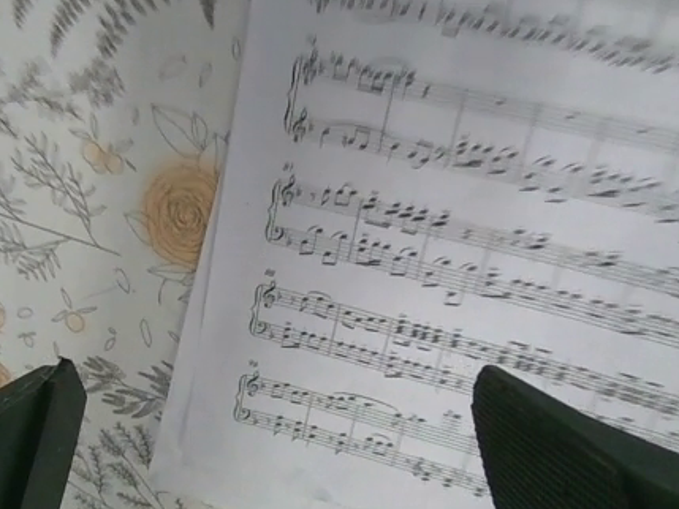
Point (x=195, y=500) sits 30.7cm from the camera.
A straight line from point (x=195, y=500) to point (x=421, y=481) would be 10.7cm long.
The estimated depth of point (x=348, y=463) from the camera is 28.4cm.
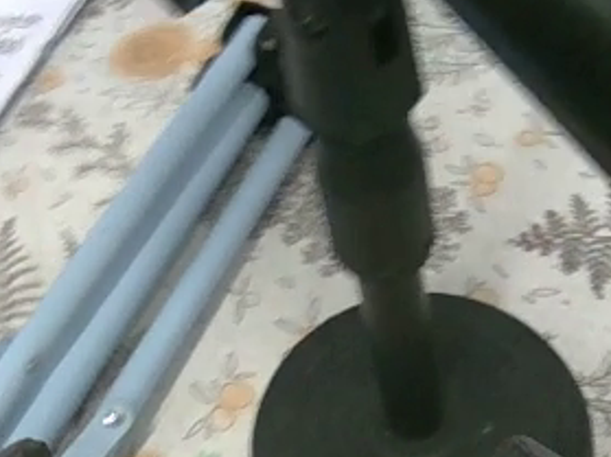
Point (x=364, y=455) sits 29.0cm from the camera.
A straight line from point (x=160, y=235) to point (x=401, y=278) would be 13.9cm long.
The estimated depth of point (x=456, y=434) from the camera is 28.9cm.
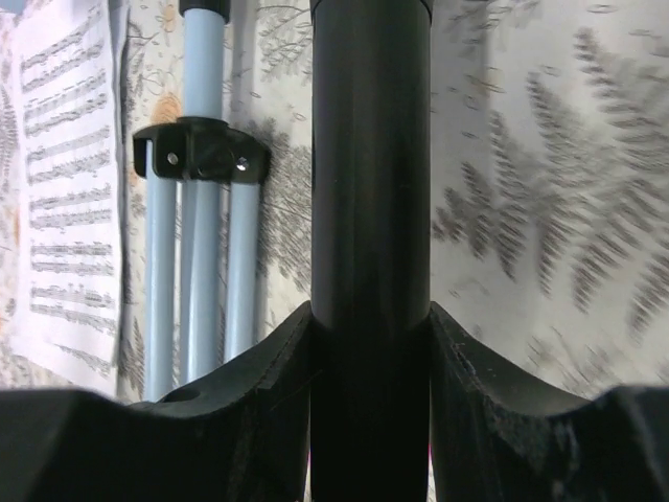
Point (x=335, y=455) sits 11.4cm from the camera.
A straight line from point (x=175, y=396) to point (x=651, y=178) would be 14.2cm long.
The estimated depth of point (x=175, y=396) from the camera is 7.6cm.
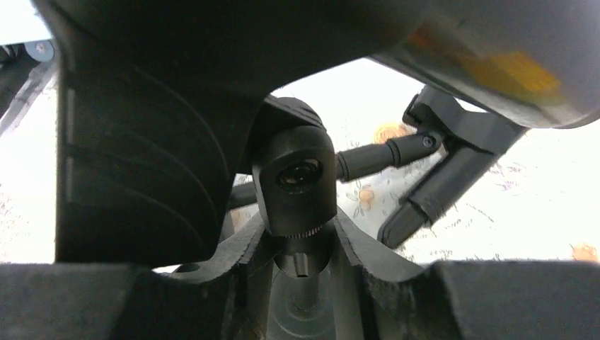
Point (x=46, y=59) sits 35.5cm from the camera.
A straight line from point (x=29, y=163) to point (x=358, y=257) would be 37.6cm long.
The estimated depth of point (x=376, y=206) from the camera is 26.5cm.
